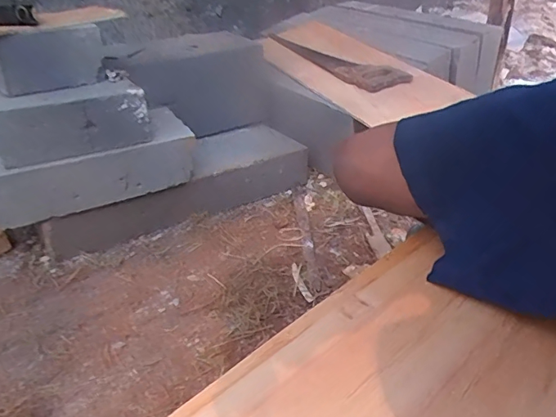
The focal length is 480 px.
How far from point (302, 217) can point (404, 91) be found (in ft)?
1.208

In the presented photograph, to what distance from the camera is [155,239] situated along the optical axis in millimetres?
945

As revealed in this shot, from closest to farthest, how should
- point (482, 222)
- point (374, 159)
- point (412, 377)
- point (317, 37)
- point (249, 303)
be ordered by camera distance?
point (412, 377)
point (482, 222)
point (374, 159)
point (249, 303)
point (317, 37)

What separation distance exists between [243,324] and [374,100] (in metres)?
0.595

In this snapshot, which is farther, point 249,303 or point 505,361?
point 249,303

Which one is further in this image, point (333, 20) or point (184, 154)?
point (333, 20)

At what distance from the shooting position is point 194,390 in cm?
65.6

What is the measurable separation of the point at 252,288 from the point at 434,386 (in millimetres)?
446

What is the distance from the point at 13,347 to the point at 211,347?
29.0 centimetres

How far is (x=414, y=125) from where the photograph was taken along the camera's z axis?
54.9 cm

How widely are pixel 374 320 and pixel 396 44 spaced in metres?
0.963

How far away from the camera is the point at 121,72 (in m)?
0.893

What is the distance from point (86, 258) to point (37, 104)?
28.3 centimetres

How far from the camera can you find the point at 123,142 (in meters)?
0.849

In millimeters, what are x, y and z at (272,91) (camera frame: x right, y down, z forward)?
(-13, -291, 1189)

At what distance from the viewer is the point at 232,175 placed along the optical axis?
1.016 m

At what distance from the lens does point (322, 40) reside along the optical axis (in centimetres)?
129.1

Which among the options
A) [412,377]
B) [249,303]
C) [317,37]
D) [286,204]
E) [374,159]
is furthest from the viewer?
[317,37]

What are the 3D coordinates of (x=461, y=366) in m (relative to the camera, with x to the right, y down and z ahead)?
(0.173, 0.149, 0.441)

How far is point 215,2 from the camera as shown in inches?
57.41

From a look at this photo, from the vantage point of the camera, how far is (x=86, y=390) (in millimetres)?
660

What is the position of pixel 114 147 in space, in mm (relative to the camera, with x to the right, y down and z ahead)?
(-283, -106, 840)

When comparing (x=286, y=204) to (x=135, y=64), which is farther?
(x=286, y=204)
